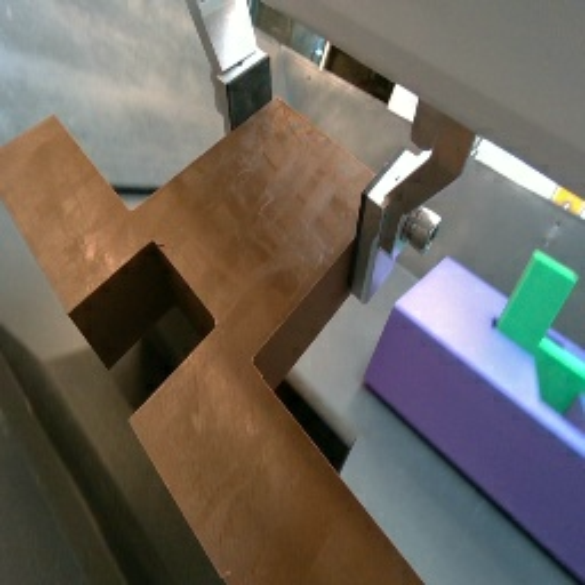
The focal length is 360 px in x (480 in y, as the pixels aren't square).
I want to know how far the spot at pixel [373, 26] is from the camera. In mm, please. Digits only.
67

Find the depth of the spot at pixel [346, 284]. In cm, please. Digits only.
12.6

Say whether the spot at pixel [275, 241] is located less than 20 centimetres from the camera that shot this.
yes

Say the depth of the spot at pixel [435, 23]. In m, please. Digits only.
0.059

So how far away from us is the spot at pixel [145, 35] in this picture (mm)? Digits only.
373

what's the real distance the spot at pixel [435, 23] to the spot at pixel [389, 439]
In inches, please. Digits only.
8.2

